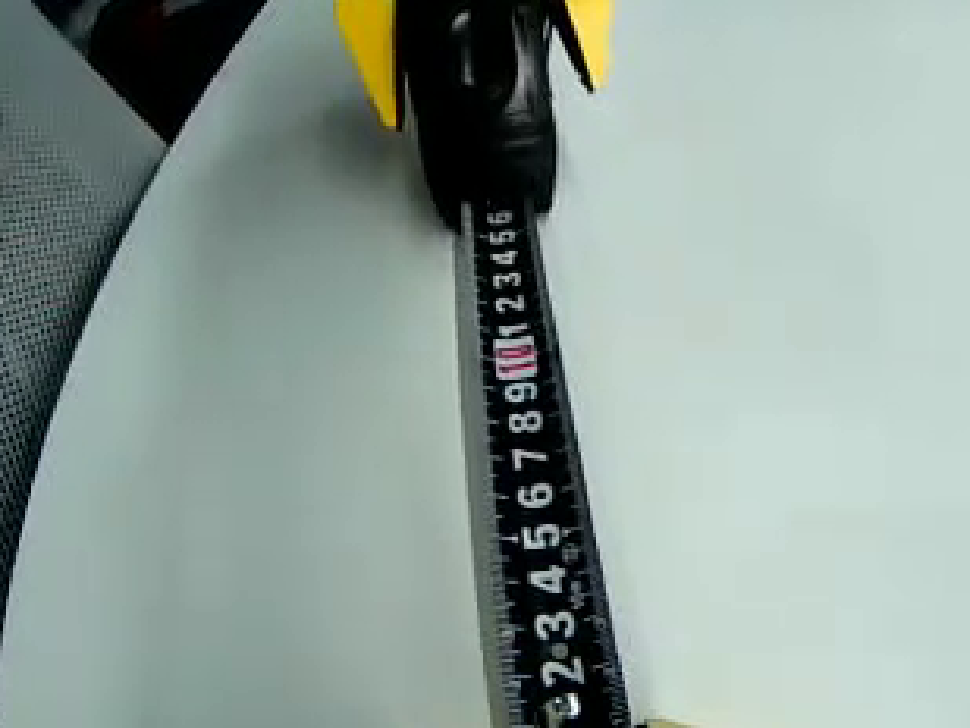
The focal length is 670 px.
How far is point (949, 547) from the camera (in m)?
0.143
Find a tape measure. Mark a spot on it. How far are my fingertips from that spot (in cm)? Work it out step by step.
Where the fingertips would meet: at (578, 722), depth ≈ 12.5 cm
Tape measure: at (550, 638), depth ≈ 13.1 cm
Forward = object depth − fingertip depth = 13.1 − 12.5 = 0.6 cm
Right of the fingertips ≈ -0.6 cm
Down from the fingertips ≈ -1.7 cm
Distance = √(forward² + right² + down²) = √(0.6² + (-0.6)² + (-1.7)²) = 1.9 cm
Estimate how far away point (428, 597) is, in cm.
14.6
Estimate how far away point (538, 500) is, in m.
0.147
